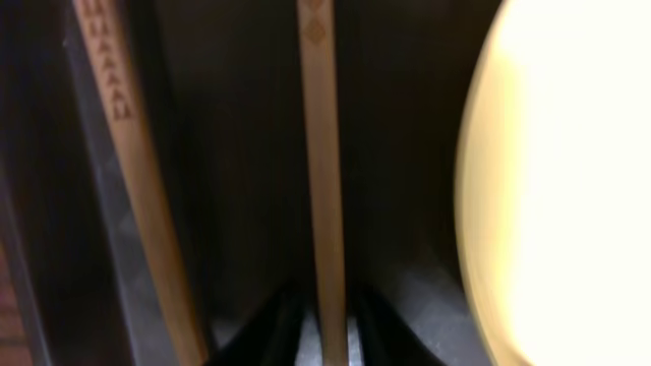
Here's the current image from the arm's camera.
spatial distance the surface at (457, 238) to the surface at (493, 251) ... 1 centimeter
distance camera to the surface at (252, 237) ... 9 centimeters
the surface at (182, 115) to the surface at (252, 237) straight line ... 4 centimeters
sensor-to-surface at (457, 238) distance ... 9 centimeters
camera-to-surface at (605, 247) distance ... 10 centimeters
